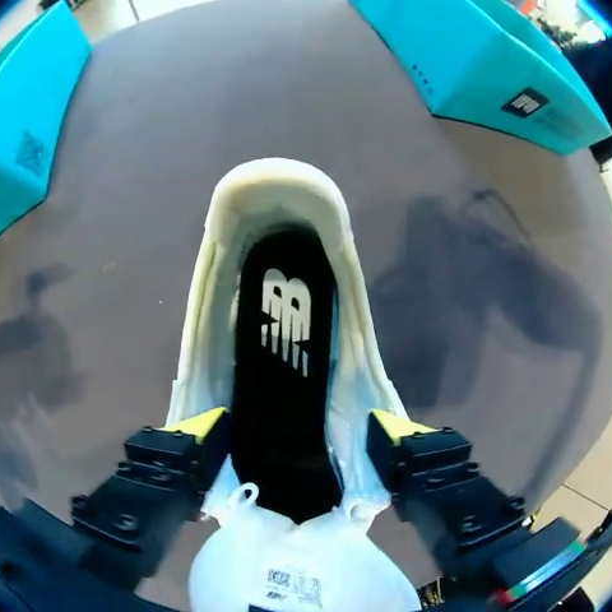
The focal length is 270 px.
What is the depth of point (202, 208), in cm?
18.1
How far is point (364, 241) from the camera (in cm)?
19.5
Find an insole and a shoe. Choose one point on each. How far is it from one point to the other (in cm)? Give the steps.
Insole: pixel (286, 279), depth: about 14.4 cm
Shoe: pixel (279, 347), depth: about 14.6 cm
Difference across the image: about 3.7 cm
Depth difference = 14.6 - 14.4 = 0.2 cm
Straight-line distance = sqrt(difference across the image^2 + depth difference^2) = sqrt(3.7^2 + 0.2^2) = 3.7 cm
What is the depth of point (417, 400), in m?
0.203
